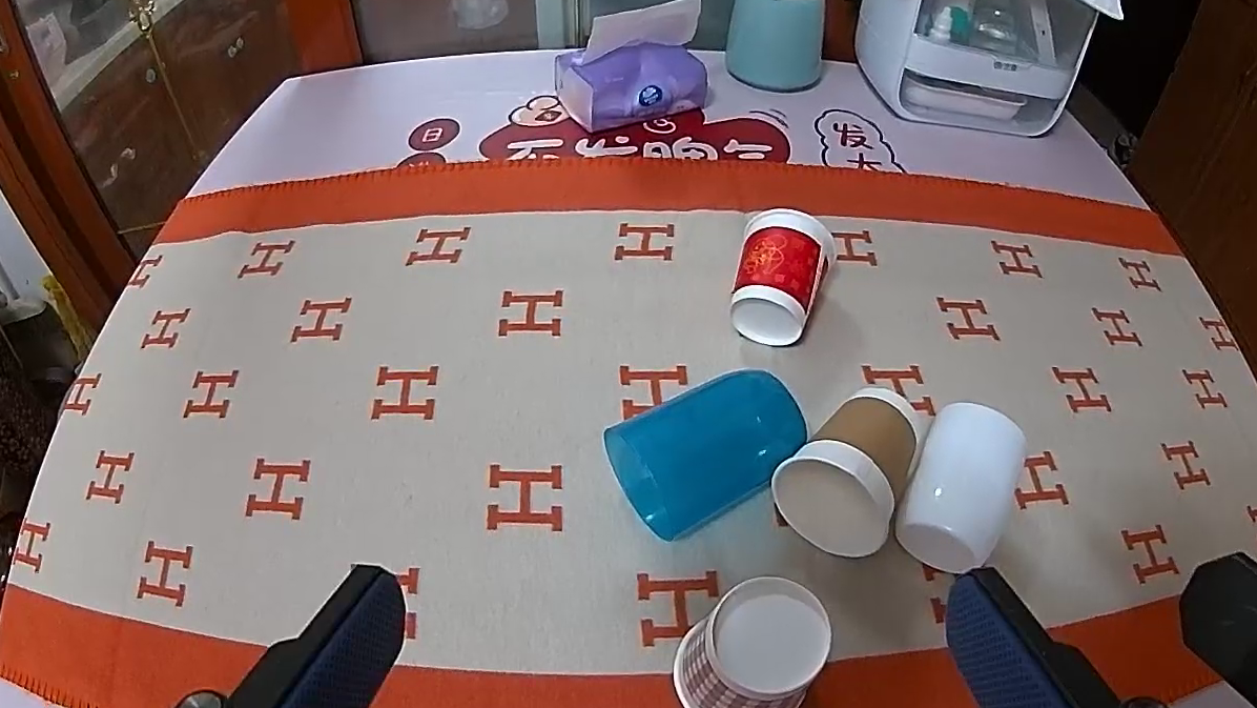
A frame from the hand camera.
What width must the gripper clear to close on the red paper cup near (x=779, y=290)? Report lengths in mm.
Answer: 58 mm
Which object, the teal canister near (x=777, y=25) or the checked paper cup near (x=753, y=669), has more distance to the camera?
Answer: the teal canister
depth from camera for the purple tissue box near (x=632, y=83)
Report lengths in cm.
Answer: 58.7 cm
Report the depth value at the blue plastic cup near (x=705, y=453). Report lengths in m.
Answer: 0.339 m
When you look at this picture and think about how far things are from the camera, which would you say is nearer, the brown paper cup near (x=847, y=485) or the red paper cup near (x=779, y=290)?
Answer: the brown paper cup
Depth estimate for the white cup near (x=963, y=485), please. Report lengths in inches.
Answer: 13.2 in
